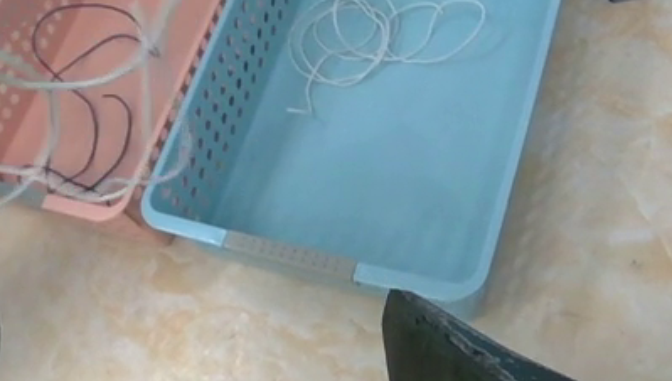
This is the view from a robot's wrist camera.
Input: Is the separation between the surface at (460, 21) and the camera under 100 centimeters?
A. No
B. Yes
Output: B
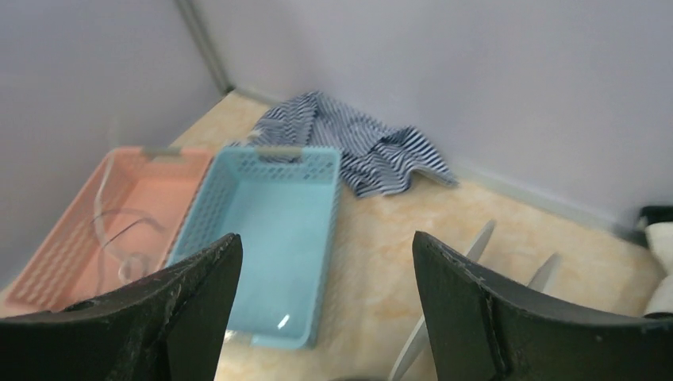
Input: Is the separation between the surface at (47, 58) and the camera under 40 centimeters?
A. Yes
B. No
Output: B
